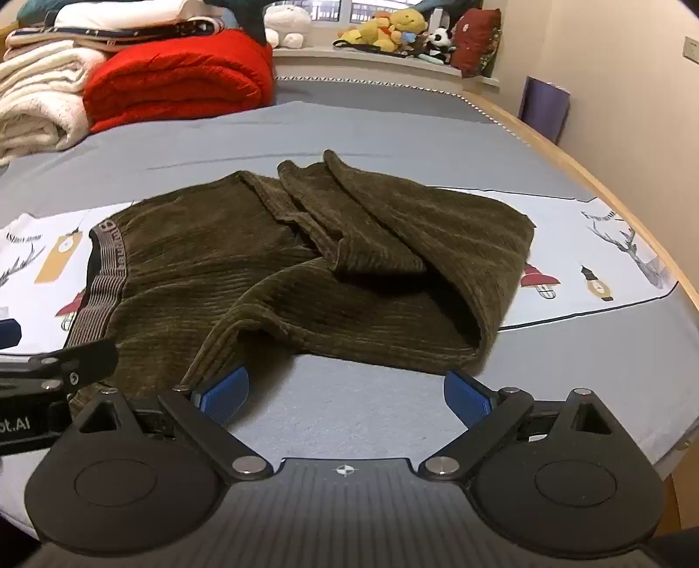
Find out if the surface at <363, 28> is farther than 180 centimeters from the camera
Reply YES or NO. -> NO
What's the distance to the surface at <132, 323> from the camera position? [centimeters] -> I'd say 27.7 centimeters.
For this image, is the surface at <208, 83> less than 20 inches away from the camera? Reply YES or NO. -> NO
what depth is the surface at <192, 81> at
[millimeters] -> Somewhere near 662 millimeters.
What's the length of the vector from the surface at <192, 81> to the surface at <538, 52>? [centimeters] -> My estimate is 149.0 centimeters.
